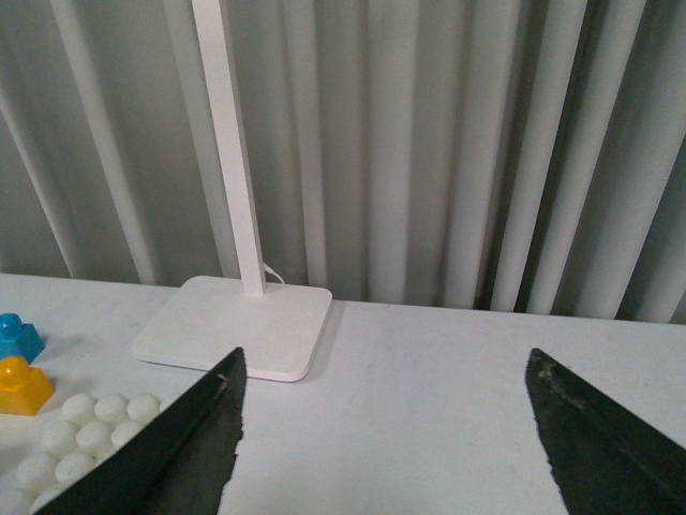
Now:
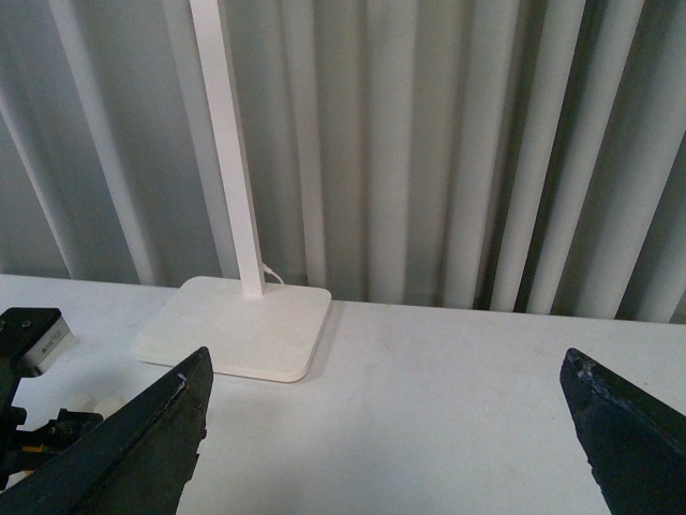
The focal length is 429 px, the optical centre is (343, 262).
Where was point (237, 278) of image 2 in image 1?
[238, 278]
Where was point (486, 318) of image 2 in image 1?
[486, 318]
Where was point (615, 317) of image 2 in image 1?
[615, 317]
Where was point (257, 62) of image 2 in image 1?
[259, 62]
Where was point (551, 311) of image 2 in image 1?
[551, 311]
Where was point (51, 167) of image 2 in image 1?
[52, 166]
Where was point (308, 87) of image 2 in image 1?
[309, 87]
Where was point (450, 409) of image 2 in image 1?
[451, 409]
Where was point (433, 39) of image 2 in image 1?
[435, 39]
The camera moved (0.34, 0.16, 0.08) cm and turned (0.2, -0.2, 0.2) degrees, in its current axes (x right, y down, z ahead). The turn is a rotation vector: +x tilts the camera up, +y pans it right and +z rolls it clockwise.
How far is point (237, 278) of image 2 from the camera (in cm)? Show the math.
In image 1: (238, 278)
Lens distortion: small
Corrected for the turn = (238, 278) rotated by (-0.2, 0.2, -0.2) degrees = (240, 280)
Disparity in x = 240 - 237 = 3 px, too small to triangulate
Depth by eye ~ 64.4 cm
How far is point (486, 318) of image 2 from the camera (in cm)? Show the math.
In image 1: (486, 318)
Lens distortion: small
Corrected for the turn = (486, 318) rotated by (-0.2, 0.2, -0.2) degrees = (488, 319)
Disparity in x = 488 - 486 = 2 px, too small to triangulate
Depth by eye ~ 56.4 cm
